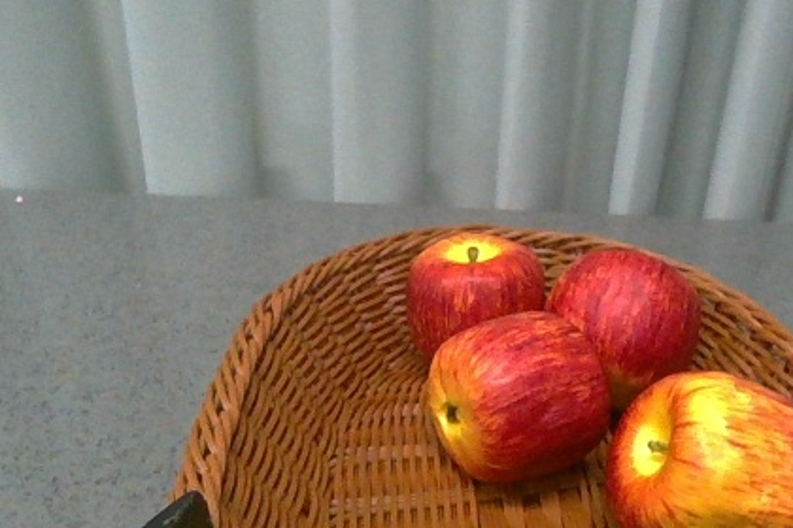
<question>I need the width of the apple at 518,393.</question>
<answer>It measures about 7.1 centimetres.</answer>
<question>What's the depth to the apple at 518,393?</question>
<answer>Looks like 27.6 centimetres.</answer>
